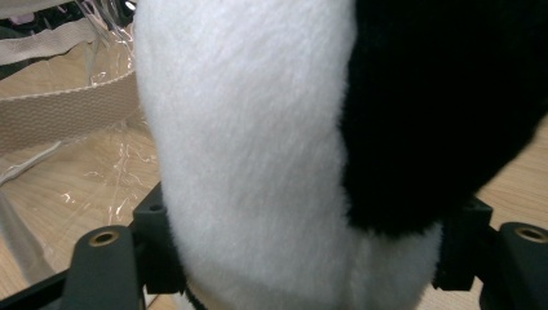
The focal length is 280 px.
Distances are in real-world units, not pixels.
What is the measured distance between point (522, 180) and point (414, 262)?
287 millimetres

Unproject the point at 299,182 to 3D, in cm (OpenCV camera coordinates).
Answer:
(0.5, 0.5, 5.4)

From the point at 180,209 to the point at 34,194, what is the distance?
32.6cm

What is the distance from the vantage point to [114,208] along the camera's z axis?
0.27 metres

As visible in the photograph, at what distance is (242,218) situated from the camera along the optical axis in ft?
0.19

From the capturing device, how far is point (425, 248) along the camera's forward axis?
6.5cm

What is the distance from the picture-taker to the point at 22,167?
1.068 ft

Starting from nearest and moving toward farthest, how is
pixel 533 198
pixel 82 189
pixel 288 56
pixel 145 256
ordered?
pixel 288 56 → pixel 145 256 → pixel 533 198 → pixel 82 189

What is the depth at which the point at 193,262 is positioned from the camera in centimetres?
6.8

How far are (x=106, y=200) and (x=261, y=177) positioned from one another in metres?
0.28

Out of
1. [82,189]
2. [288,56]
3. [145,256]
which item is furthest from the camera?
[82,189]

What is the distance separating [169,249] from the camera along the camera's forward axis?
0.234 ft

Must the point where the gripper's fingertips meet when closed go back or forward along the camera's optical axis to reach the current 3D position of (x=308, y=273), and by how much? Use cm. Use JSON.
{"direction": "back", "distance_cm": 5.2}

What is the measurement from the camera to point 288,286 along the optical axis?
61 millimetres

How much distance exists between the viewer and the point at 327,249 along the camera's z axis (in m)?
0.06

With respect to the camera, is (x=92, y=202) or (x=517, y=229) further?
(x=92, y=202)

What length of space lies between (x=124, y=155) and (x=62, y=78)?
278 mm

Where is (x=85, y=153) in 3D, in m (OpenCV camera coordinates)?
(-0.225, -0.002, 0.334)

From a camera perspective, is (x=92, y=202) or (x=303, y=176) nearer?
(x=303, y=176)

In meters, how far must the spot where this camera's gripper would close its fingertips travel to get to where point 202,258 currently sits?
0.06

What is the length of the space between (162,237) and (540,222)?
302 millimetres

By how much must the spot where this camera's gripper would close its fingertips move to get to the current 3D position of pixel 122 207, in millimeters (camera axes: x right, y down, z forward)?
(-157, 45, 161)

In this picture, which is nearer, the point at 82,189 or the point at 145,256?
the point at 145,256

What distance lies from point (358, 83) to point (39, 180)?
1.245 feet

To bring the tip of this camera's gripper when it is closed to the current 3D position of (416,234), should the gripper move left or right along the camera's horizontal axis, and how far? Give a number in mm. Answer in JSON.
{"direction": "right", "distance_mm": 22}

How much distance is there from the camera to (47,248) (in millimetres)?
247

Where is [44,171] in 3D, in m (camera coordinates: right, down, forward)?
(-0.261, 0.019, 0.318)
